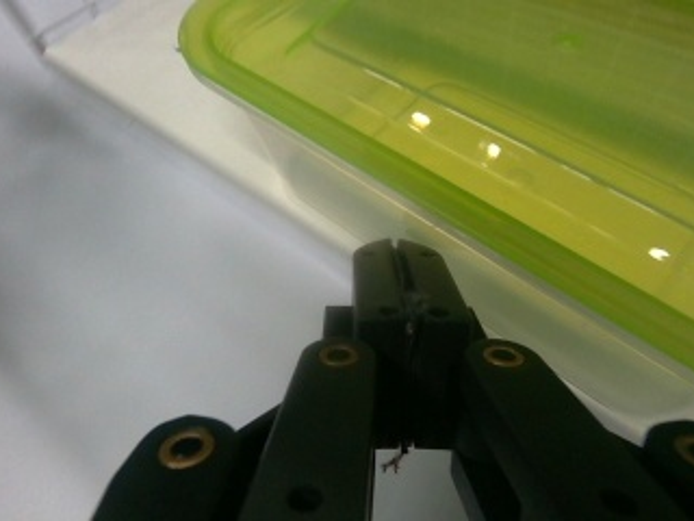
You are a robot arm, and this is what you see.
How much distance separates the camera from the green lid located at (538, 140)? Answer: Around 6.4 inches.
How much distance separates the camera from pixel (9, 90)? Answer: Around 8.0 inches.
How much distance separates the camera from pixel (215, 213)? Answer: Around 6.3 inches.
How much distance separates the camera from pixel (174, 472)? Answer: Around 2.2 inches.
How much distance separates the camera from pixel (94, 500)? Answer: Around 4.5 inches.
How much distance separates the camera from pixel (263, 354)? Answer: Around 5.2 inches.
